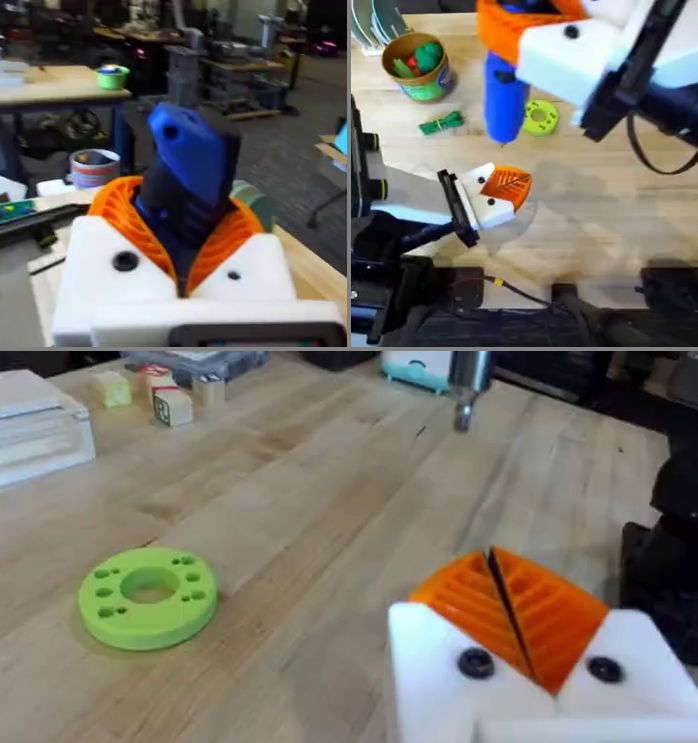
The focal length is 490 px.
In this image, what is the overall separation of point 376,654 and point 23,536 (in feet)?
0.954

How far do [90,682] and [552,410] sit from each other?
2.628 feet

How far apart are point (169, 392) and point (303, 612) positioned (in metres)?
0.344

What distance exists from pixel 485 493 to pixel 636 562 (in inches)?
6.97

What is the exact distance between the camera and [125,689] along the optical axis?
1.006 feet

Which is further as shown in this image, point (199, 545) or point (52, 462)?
point (52, 462)

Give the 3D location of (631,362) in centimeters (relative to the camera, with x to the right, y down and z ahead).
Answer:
(113.3, -73.7, 191.6)

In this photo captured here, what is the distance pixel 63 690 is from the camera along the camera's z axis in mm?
300

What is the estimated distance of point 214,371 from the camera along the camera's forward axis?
65.1 centimetres

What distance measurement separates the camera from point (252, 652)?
34.3cm

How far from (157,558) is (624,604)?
1.309 feet

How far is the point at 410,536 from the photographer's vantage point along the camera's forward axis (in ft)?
1.569

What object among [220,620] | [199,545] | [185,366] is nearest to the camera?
[220,620]

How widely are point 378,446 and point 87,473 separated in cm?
32.5

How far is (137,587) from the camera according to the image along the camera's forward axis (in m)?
0.364

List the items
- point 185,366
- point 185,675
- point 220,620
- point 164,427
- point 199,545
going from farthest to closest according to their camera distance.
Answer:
point 185,366, point 164,427, point 199,545, point 220,620, point 185,675

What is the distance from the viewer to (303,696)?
0.321 metres

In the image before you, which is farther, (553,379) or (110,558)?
(553,379)

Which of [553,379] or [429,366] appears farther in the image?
[553,379]

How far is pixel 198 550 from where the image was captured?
415 millimetres

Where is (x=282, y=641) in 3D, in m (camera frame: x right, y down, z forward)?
(-0.046, 0.068, 0.353)

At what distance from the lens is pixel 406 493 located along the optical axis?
1.775 ft

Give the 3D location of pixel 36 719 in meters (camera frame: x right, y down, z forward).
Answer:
(-0.175, 0.097, 0.285)
